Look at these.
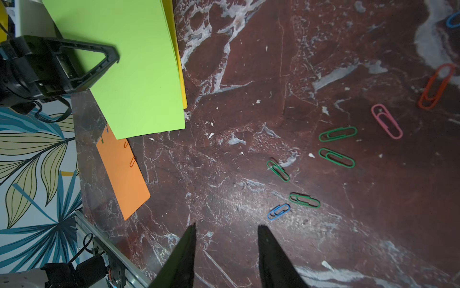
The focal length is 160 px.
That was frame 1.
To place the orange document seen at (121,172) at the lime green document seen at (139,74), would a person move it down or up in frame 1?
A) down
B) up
B
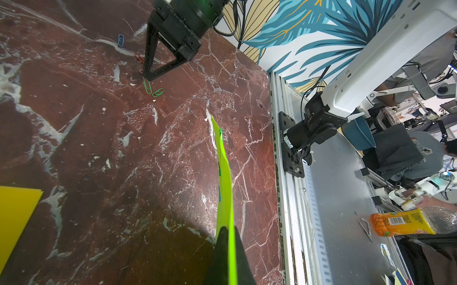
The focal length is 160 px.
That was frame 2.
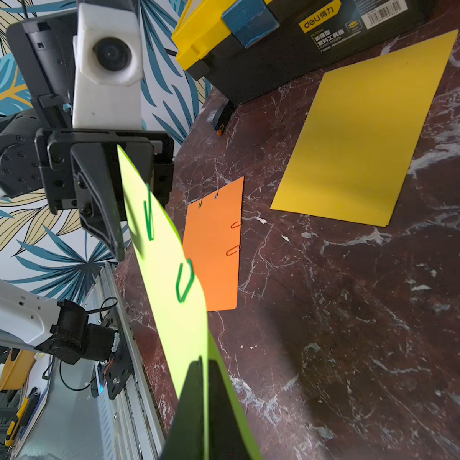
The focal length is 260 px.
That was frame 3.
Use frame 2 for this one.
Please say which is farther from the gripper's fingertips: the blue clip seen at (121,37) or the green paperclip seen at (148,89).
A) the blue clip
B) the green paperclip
A
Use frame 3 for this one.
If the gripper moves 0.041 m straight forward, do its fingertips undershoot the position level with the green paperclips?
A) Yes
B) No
B
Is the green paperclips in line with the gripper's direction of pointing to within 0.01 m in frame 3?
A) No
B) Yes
A
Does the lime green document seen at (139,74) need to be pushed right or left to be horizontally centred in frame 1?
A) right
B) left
A
